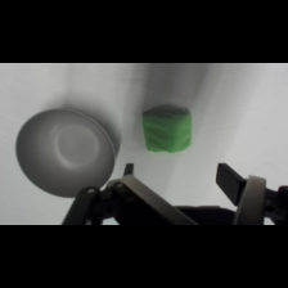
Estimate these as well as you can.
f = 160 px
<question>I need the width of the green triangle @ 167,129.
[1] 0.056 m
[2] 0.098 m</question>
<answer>2</answer>
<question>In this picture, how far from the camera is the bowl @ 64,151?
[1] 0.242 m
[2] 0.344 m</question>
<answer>2</answer>
